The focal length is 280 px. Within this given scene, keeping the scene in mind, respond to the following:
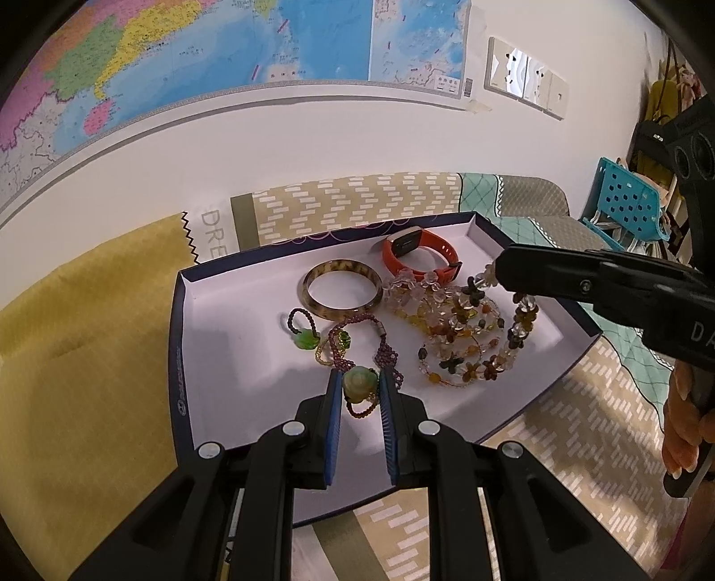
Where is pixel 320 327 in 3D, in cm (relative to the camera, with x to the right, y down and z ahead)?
(-2.6, 1.3, 18.8)

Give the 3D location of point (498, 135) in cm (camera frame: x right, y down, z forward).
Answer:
(21.6, -26.7, 32.0)

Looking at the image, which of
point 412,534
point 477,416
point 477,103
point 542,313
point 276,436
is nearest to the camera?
point 276,436

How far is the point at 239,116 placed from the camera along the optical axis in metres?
0.194

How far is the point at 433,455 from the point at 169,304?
0.772ft

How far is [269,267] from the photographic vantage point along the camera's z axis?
212mm

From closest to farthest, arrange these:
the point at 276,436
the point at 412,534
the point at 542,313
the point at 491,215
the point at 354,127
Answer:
the point at 276,436 < the point at 412,534 < the point at 542,313 < the point at 354,127 < the point at 491,215

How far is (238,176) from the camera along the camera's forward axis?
0.235m

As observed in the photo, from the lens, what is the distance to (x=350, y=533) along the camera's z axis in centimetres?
10.3

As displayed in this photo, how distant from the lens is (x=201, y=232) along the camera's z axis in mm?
234

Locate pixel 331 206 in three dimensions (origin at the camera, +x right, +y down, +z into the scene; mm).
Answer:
(-29, -110, 281)

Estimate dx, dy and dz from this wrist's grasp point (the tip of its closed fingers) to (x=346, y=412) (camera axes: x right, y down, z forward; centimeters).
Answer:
(-0.7, 2.5, 1.9)

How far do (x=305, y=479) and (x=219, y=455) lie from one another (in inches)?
1.01

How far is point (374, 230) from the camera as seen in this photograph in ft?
0.772

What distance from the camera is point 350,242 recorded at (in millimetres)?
232

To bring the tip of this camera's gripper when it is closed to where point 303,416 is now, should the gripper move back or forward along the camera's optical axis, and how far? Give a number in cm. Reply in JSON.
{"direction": "back", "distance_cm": 4.1}

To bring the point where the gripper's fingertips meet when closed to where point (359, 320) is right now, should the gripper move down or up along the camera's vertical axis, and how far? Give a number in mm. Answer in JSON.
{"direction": "up", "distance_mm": 26}

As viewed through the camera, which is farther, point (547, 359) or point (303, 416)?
point (547, 359)

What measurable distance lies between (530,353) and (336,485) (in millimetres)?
168

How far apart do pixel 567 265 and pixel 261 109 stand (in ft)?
0.889

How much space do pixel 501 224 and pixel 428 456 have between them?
32.9cm

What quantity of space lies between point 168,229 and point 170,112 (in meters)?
0.118

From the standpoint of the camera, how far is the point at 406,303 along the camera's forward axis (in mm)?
196

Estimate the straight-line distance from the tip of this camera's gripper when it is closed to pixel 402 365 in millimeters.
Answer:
51

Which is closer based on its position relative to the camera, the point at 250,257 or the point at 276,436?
the point at 276,436

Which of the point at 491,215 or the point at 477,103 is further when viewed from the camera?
the point at 491,215

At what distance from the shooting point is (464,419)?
0.147 meters
